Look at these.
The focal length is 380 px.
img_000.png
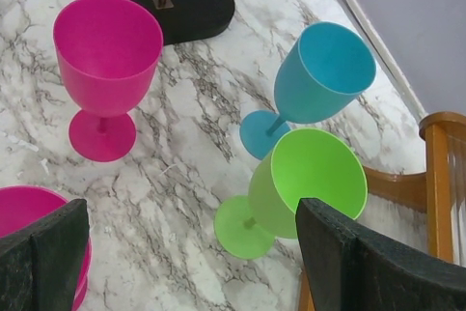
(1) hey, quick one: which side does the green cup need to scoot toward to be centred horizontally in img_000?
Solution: left
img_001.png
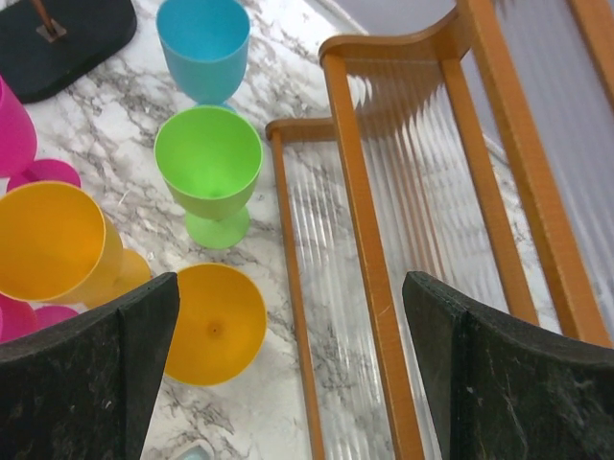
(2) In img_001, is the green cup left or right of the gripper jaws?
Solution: left
